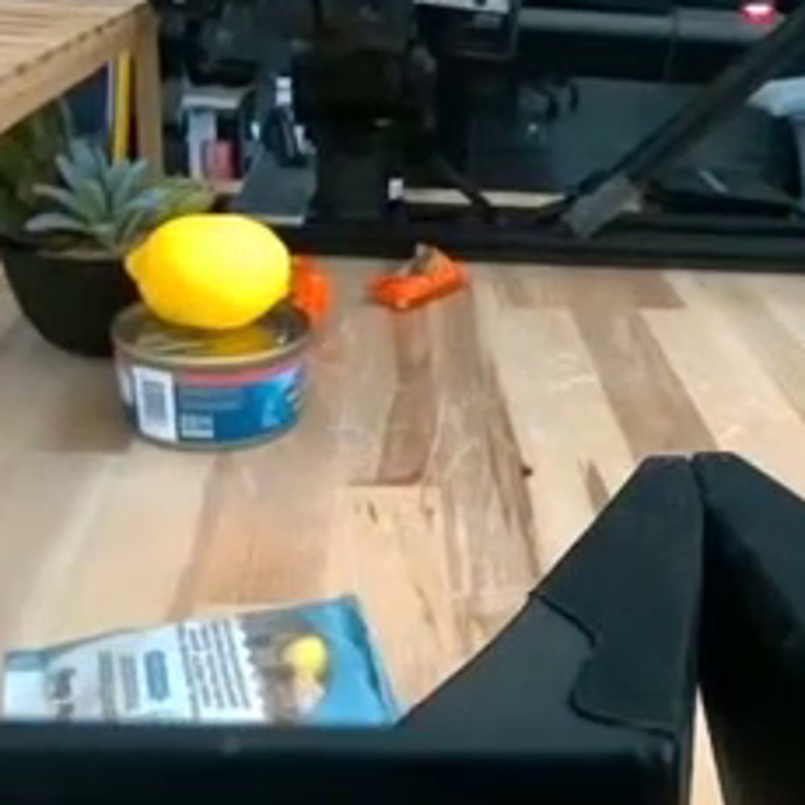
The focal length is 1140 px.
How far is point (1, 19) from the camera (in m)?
0.487
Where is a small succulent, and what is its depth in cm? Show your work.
Position in the image: (110, 197)
Edge pixels: (103, 249), (137, 161)
Apparent size = √((137 - 103)² + (249 - 161)²) = 94 px
Physical size ≈ 4.6 cm
Depth = focal length · physical size / apparent size = 1140 · 4.6 / 94 = 55.8 cm
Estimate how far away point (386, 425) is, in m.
0.526
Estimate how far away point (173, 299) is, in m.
0.492
